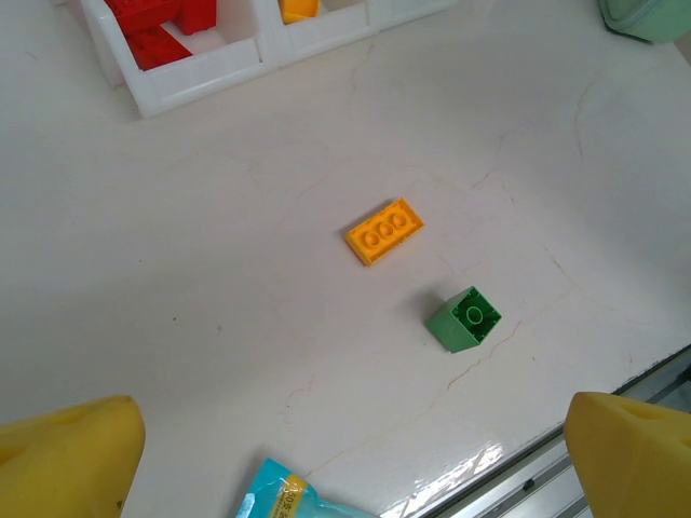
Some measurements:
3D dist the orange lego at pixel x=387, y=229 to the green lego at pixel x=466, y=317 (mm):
95
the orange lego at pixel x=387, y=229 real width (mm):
30
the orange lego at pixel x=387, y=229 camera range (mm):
344
